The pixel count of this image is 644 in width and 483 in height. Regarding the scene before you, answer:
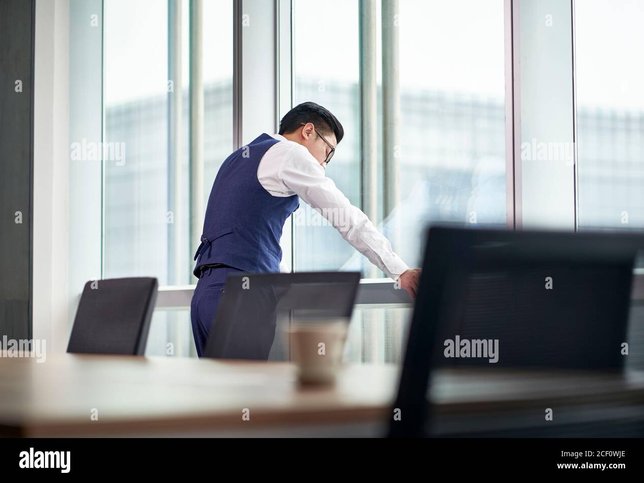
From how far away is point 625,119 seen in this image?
2443 millimetres

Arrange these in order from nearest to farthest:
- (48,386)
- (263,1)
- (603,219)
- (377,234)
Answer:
(48,386)
(377,234)
(603,219)
(263,1)

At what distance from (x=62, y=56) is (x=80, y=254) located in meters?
1.35

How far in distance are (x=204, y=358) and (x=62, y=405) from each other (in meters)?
0.76

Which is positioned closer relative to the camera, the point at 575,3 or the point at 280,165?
the point at 280,165

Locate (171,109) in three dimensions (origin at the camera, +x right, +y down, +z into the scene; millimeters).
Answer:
(-939, -827, 3959)

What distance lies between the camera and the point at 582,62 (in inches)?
101

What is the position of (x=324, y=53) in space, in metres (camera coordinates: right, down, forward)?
(0.01, -0.98, 3.30)

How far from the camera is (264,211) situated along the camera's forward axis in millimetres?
2246

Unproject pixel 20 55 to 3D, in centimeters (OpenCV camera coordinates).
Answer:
(-202, -125, 424)

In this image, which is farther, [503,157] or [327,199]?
[503,157]

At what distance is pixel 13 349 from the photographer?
409cm

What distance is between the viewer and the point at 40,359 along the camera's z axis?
1.65 meters

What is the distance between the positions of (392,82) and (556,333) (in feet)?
8.62

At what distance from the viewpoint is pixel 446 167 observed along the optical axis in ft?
9.30

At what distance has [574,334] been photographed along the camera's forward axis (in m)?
0.53

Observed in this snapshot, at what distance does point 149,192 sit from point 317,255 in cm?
140

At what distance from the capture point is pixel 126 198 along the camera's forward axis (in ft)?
13.8

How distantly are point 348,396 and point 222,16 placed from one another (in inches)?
134

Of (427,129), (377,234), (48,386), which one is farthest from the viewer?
(427,129)

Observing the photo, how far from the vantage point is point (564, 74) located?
8.42ft

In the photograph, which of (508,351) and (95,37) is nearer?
(508,351)

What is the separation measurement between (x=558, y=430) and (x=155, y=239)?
3.71 m
